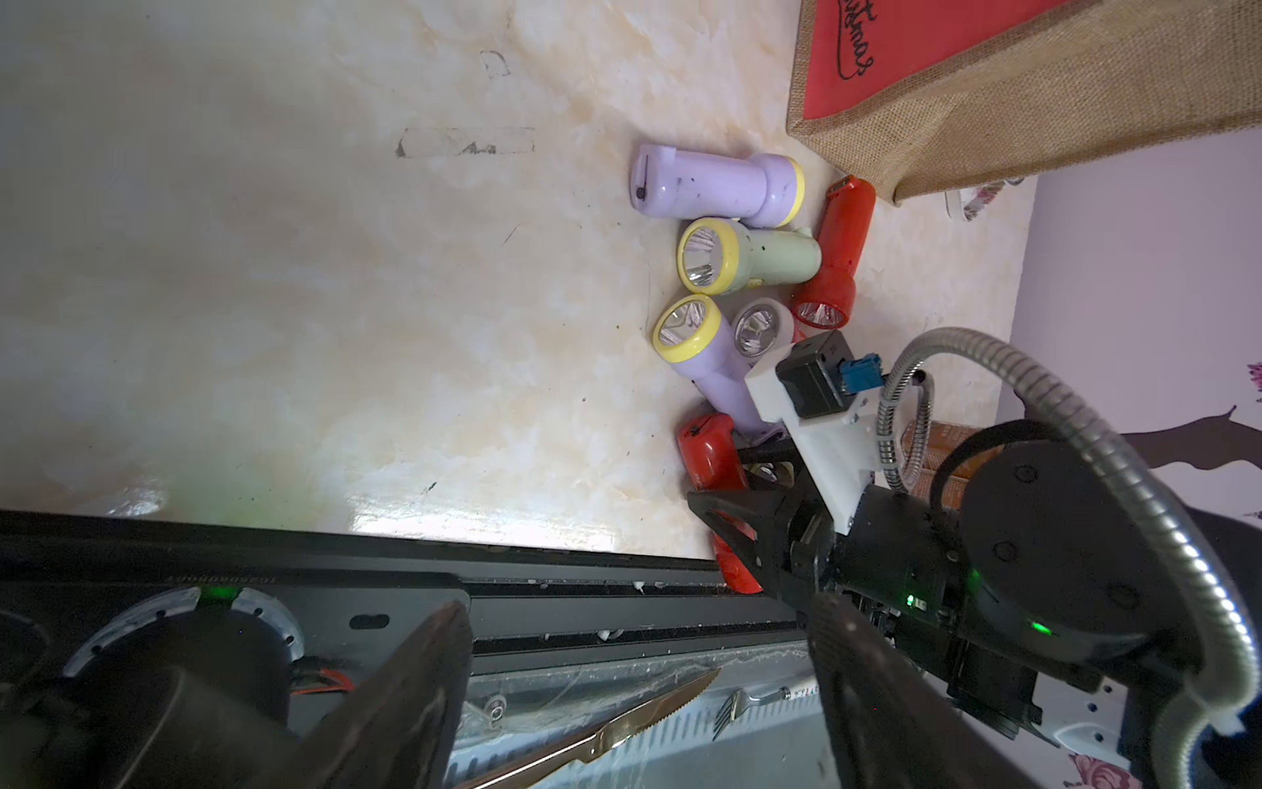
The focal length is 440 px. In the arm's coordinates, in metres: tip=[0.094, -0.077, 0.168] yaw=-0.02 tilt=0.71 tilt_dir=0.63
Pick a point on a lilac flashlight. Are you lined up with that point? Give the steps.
Lilac flashlight: pixel (685, 185)
Spot straight below the gripper: (460, 468)
Error right in the image: about 0.119 m
Error up in the image: about 0.146 m
Image right, in the arm's axes = (cos(yaw), sin(yaw)) = (cos(-0.02), sin(-0.02)) = (1.000, -0.020)
Image up, in the arm's axes = (-sin(yaw), cos(yaw)) = (0.020, 1.000)
Move = error right * image right + error up * image up = 0.119 * (1.000, -0.020) + 0.146 * (0.020, 1.000) = (0.122, 0.144) m
Goal = tip + move = (0.094, -0.077) + (0.122, 0.144) = (0.216, 0.067) m
Length of the move = sqrt(0.122^2 + 0.144^2) = 0.189 m
Lined up (within 0.02 m)? 0.189 >= 0.02, so no
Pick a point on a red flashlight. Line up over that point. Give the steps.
Red flashlight: pixel (821, 302)
Spot straight below the gripper: (460, 468)
Error right in the image: about 0.263 m
Error up in the image: about 0.091 m
Image right, in the arm's axes = (cos(yaw), sin(yaw)) = (cos(-0.02), sin(-0.02)) = (1.000, -0.020)
Image up, in the arm's axes = (-sin(yaw), cos(yaw)) = (0.020, 1.000)
Move = error right * image right + error up * image up = 0.263 * (1.000, -0.020) + 0.091 * (0.020, 1.000) = (0.265, 0.086) m
Goal = tip + move = (0.094, -0.077) + (0.265, 0.086) = (0.359, 0.009) m
Length of the move = sqrt(0.265^2 + 0.086^2) = 0.279 m
Lined up before moving (within 0.02 m)? 0.279 >= 0.02, so no
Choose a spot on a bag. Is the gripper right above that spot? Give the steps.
Bag: pixel (961, 119)
Spot straight below the gripper: (460, 468)
Error right in the image: about 0.376 m
Error up in the image: about 0.233 m
Image right, in the arm's axes = (cos(yaw), sin(yaw)) = (cos(-0.02), sin(-0.02)) = (1.000, -0.020)
Image up, in the arm's axes = (-sin(yaw), cos(yaw)) = (0.020, 1.000)
Move = error right * image right + error up * image up = 0.376 * (1.000, -0.020) + 0.233 * (0.020, 1.000) = (0.381, 0.225) m
Goal = tip + move = (0.094, -0.077) + (0.381, 0.225) = (0.475, 0.148) m
Length of the move = sqrt(0.381^2 + 0.225^2) = 0.442 m
Lined up (within 0.02 m)? 0.442 >= 0.02, so no
